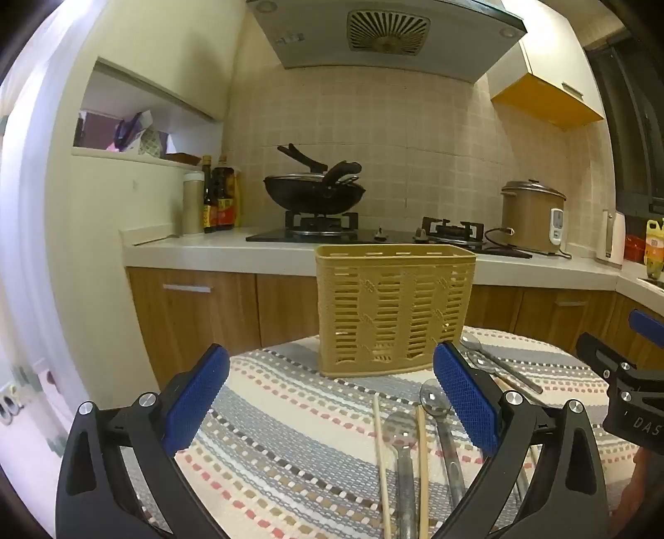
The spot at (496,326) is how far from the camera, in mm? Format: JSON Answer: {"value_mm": 488}
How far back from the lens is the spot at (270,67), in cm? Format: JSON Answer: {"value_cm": 87.1}
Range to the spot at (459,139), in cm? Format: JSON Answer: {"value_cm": 89.8}
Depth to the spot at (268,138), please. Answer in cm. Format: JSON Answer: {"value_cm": 96.5}
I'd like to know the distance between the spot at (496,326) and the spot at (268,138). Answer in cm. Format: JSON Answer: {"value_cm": 106.9}
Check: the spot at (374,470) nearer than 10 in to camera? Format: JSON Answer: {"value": true}
